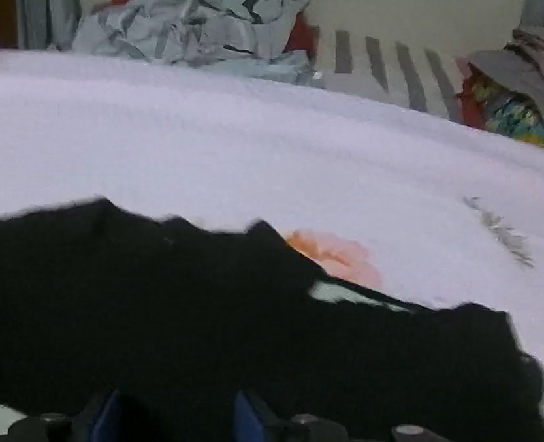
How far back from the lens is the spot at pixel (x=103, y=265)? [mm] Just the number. 221
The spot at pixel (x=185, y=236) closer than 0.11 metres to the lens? no
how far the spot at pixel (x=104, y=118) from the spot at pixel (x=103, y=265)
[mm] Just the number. 158
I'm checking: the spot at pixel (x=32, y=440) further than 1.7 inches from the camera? yes
